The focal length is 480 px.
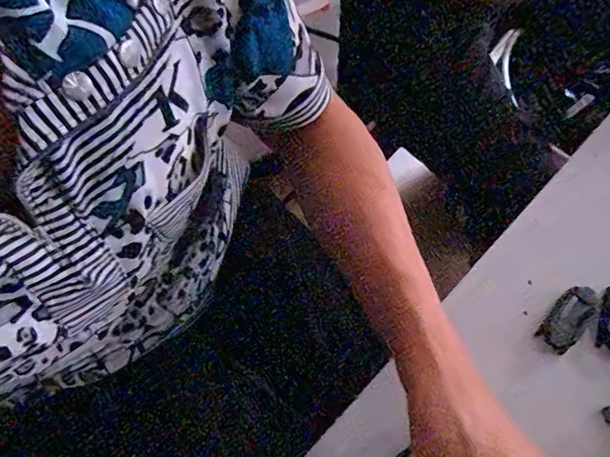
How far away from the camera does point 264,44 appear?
279 millimetres

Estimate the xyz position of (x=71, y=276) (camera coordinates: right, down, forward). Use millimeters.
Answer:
(-121, 25, 247)

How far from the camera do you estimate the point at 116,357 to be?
15.78 inches

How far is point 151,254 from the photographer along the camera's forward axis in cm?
29.1

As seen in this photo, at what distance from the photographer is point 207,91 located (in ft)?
0.91

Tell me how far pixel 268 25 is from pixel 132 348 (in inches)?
11.22

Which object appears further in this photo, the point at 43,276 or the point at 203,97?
the point at 203,97

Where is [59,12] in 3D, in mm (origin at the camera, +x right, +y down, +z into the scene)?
(-91, -80, 179)

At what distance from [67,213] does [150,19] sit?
0.333ft

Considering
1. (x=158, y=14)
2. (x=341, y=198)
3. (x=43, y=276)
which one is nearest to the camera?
(x=158, y=14)

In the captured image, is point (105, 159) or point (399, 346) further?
point (399, 346)

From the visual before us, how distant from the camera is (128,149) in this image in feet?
0.78

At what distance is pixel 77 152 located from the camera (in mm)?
222

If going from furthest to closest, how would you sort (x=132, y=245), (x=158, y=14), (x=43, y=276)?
1. (x=132, y=245)
2. (x=43, y=276)
3. (x=158, y=14)

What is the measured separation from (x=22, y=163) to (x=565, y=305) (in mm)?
338

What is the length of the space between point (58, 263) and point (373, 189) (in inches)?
7.44

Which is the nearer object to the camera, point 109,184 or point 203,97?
point 109,184

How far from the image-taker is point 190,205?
290mm

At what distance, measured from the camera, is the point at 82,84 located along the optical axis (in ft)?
0.64

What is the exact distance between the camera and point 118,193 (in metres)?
0.24

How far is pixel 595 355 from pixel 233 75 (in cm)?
30.2

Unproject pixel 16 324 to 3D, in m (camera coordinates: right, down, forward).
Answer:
(-0.146, 0.049, 0.241)

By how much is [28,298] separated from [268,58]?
18.6cm
